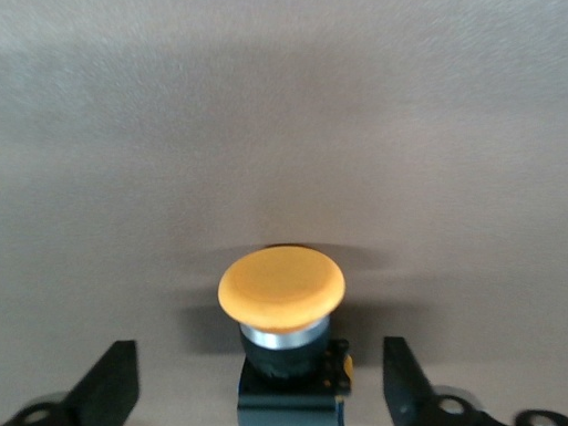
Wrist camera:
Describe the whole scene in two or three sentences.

A mushroom-shaped push button with a yellow-orange cap, a silvery collar and a dark base stands near the bottom of the view, in front of a plain greyish surface. Black gripper fingers reach in from the lower left and lower right, one on each side of it. Nothing else stands on the surface in view.

sideways move needed to align with the yellow-capped button located at <281, 288>? Tell me briefly.

Should be 0.8 centimeters right.

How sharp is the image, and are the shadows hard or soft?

The image is slightly soft and grainy, and the shadows are soft-edged.

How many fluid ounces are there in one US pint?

There are 16 US fluid ounces in one US pint.

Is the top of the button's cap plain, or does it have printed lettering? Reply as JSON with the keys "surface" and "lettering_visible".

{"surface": "plain", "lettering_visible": false}

How far from the camera would you say the yellow-capped button located at <281, 288> is? Tell me briefly.

About 12.8 centimeters.

